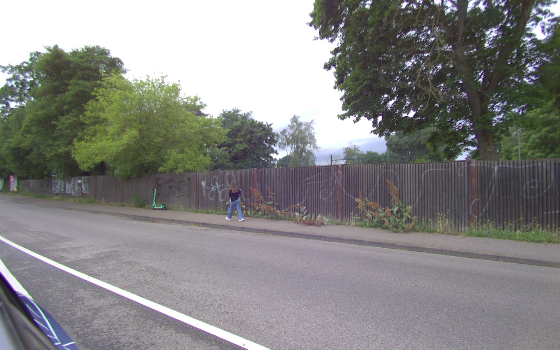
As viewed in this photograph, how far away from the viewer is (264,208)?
435 inches

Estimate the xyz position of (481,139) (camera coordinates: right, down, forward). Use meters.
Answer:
(11.04, -1.80, 15.62)

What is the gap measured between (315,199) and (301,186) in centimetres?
76

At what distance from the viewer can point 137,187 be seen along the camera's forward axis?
738 inches

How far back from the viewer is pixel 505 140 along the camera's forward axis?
18244mm

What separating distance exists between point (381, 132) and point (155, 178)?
1406cm

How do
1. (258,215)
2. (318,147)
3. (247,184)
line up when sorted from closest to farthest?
(258,215)
(247,184)
(318,147)

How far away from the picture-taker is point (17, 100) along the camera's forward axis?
91.5 feet

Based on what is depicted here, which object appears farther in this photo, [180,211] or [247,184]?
[180,211]

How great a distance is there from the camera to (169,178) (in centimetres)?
1671

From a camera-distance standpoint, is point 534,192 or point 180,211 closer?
point 534,192

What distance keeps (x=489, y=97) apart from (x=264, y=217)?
1232 cm

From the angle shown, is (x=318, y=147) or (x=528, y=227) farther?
(x=318, y=147)

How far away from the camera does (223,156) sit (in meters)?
56.4

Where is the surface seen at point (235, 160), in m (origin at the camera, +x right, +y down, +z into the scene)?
(-9.84, -3.14, 70.67)

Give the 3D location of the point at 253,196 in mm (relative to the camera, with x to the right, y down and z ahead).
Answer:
(-948, 911, 12408)

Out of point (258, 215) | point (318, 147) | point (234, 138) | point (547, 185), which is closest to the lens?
point (547, 185)

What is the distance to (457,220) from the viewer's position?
837cm

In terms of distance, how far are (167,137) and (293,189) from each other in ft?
38.6

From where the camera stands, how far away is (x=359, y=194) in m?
10.1

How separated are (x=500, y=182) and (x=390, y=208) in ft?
9.48

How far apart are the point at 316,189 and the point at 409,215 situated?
349cm

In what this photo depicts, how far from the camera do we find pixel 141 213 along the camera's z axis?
15.2 meters
